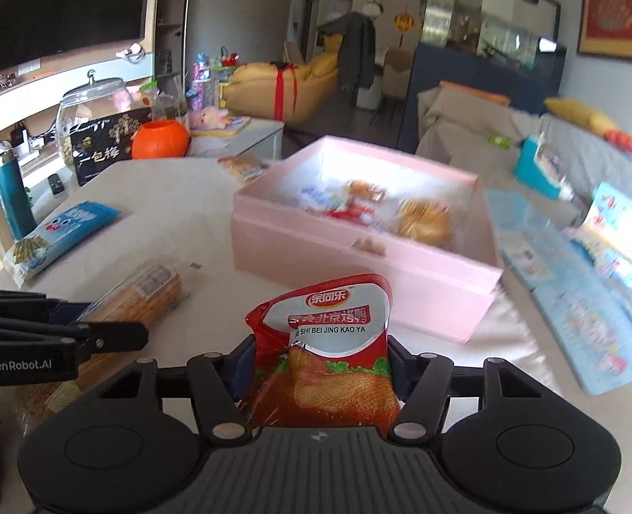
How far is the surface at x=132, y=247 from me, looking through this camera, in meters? Depth: 0.262m.
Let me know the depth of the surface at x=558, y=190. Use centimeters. 72.6cm.
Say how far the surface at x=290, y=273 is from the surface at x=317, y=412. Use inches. Around 5.7in.
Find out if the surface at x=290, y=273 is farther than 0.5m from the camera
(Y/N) N
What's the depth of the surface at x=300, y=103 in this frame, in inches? Close to 67.8in.
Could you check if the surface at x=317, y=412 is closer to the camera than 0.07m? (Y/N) N
